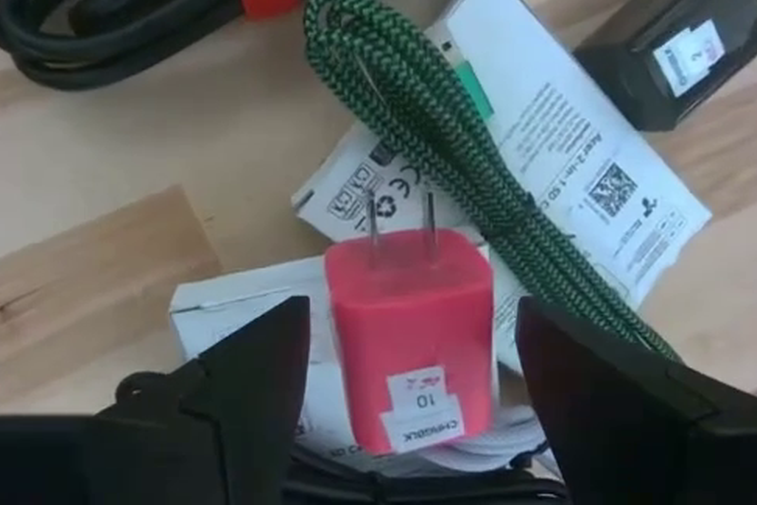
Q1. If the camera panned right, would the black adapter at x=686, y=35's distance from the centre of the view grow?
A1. no

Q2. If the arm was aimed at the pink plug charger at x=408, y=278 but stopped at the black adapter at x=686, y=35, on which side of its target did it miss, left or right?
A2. right

